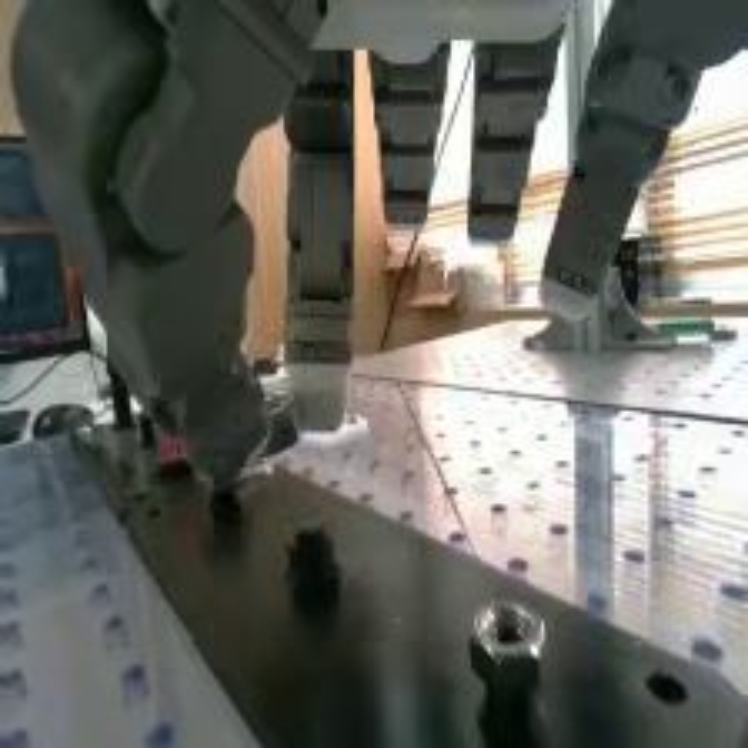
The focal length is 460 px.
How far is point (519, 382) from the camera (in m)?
0.36
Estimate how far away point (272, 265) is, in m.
2.79
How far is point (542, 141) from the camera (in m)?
2.69
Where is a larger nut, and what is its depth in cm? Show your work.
Location: (509, 639)
Endpoints: (472, 649), (542, 649)
Size in pixels = 542 - 472 = 70 px
Physical size ~ 1.2 cm
Distance from the camera = focal length * physical size / size in pixels = 460 * 1.2 / 70 = 7.9 cm
